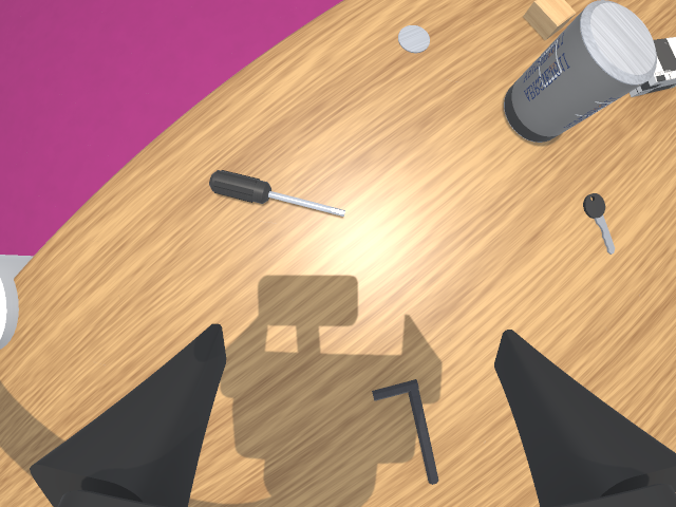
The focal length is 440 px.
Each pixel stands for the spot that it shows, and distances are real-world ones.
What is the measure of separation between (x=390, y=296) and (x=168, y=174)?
190 millimetres

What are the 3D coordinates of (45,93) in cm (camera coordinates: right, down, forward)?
(-85.0, -46.6, 103.9)

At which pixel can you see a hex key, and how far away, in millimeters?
(418, 420), 305 millimeters

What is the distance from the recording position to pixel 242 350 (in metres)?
0.31

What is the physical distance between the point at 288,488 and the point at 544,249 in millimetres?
271

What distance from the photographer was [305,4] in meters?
1.04

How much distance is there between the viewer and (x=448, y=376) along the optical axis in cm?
31.3

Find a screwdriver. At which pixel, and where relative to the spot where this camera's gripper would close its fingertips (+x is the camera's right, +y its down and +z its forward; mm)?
[258, 191], offset (-63, -73, 163)

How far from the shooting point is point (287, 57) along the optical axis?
321mm

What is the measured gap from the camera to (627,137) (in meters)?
0.32

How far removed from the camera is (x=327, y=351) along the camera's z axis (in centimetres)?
31.4

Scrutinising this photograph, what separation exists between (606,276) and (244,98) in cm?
32.0

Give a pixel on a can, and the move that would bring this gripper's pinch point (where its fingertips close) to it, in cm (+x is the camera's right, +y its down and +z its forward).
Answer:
(581, 72), offset (12.6, -13.0, 6.7)

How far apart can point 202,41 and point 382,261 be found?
3.270 feet

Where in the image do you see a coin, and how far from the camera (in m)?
[413,39], 0.319 m

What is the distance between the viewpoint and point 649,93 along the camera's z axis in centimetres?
31.9

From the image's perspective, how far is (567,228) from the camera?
12.44 inches

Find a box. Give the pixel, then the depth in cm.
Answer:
[669,67], 27.9 cm

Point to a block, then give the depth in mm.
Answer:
(548,16), 294 mm

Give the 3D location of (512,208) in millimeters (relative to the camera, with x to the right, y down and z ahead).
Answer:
(132, -34, 317)
